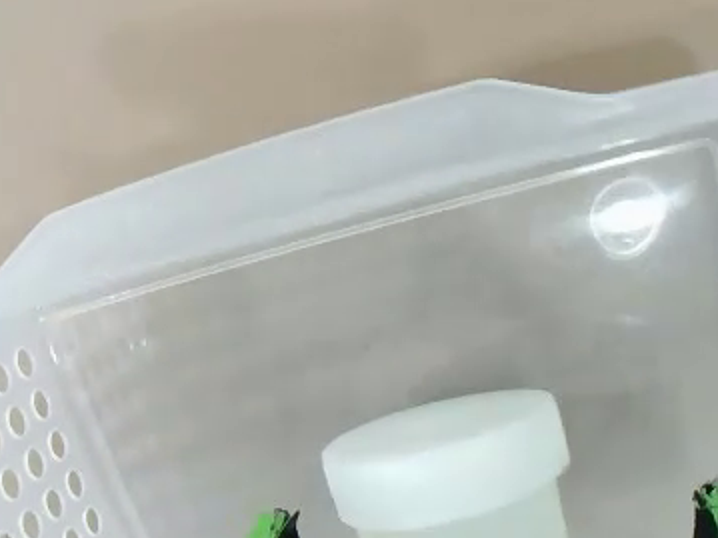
How far is the point at column 123, row 527 to the point at column 469, row 471? Report lengths in metres. Just the number.
=> 0.121
How far off is the point at column 123, row 527 from whoever took this picture? Report lengths in metres. Just the number.
=> 0.197
Looking at this photo, what's the depth of the point at column 199, row 139? Report lengths in metres. Just the number.
=> 0.179
Looking at this photo, what's the depth of the point at column 469, row 471? Report lengths in metres. Just the number.
=> 0.126
camera distance: the point at column 365, row 513 less than the point at column 643, row 363?
=> yep
Please tell me the depth of the point at column 603, row 425 as seen from the camera. Report lengths in metres. Just the number.
=> 0.176
Camera-to-point at column 49, row 357 range? Report lengths in metres. Just the number.
=> 0.188
